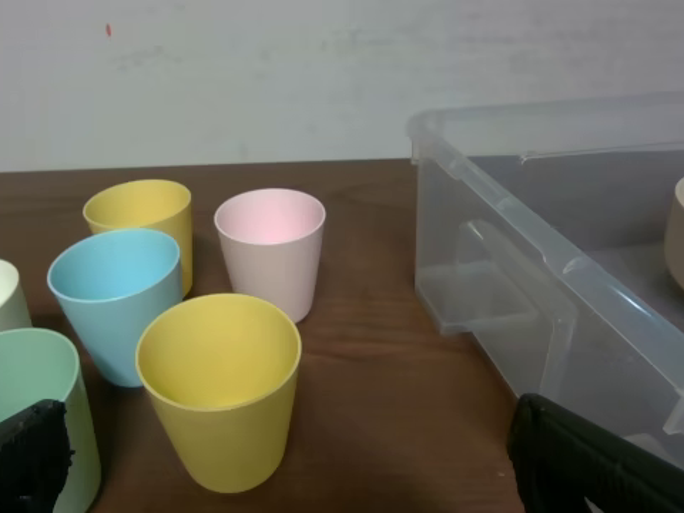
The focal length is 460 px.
Laying a cloth over one half of the frame, right or left, which half leaves the green cup near (14, 369) covered? Answer: Left
To drop the yellow cup near (221, 344) out of the shot soonest, which way should the camera pan, left or right? Answer: Right
From the camera's perspective, is 'to the left of the yellow cup near (221, 344)' a wrong description of where the green cup near (14, 369) is? Answer: No
The container near (550, 177) lands on which side, left or right, if the image is flipped top-to-bottom? Answer: Right
